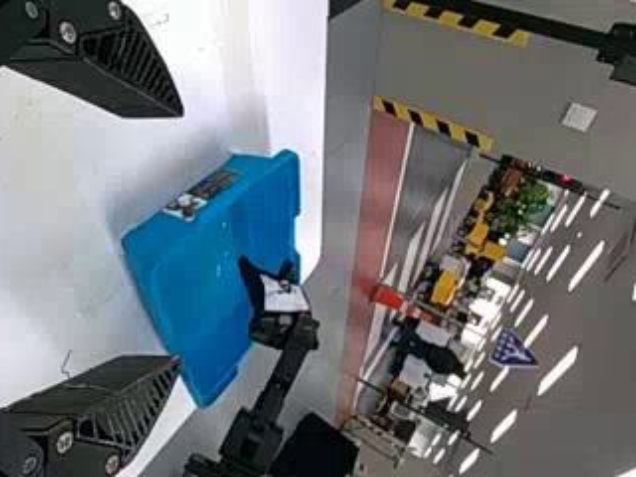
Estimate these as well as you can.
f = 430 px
Question: Point to a label, then give the depth in centimetres.
Answer: (203, 195), 47 cm

